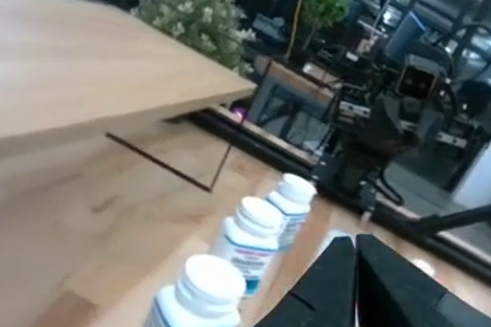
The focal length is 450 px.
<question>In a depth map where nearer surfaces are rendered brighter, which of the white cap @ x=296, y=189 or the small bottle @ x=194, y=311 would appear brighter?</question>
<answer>the small bottle</answer>
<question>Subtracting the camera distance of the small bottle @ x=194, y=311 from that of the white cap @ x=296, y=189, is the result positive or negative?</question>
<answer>positive</answer>
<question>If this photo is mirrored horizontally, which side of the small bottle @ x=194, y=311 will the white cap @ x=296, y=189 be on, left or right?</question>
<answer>left</answer>
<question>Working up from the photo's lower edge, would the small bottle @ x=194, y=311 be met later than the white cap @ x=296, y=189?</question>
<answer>no</answer>
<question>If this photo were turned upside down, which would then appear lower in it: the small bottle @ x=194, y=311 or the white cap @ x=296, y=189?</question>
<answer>the white cap</answer>
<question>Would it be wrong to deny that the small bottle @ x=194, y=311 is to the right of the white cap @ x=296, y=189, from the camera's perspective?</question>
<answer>no</answer>
